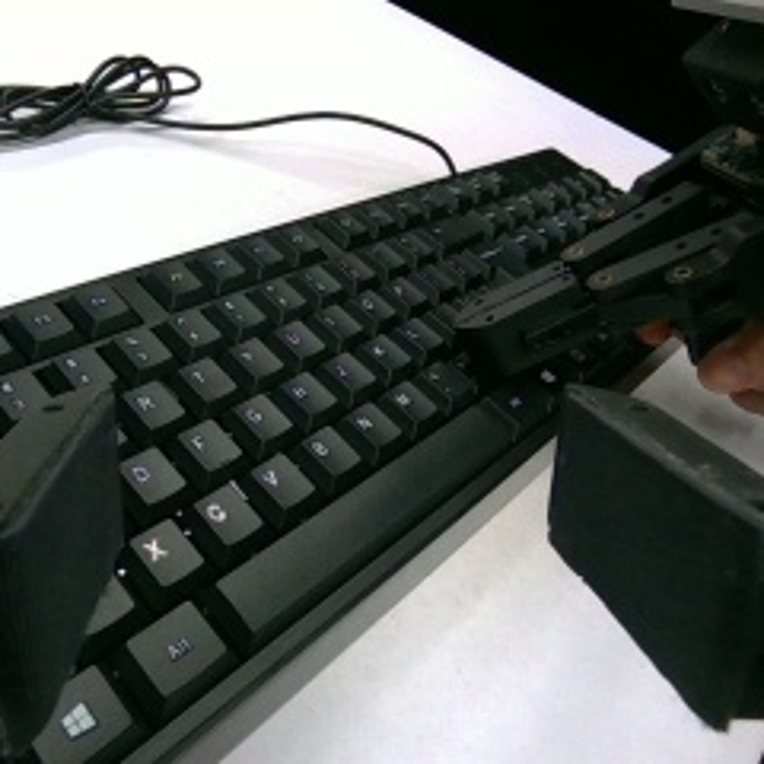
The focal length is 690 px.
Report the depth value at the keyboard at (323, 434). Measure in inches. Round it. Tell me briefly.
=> The keyboard at (323, 434) lies at roughly 8 inches from the camera.
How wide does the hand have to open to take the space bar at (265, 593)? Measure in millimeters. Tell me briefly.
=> The true width of the space bar at (265, 593) is 17 millimeters.
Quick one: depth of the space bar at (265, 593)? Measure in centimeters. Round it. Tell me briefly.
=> The range from the camera to the space bar at (265, 593) is 16 centimeters.
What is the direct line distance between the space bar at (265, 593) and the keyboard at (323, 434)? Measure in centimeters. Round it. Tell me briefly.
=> Going straight from the space bar at (265, 593) to the keyboard at (323, 434) covers 5 centimeters.
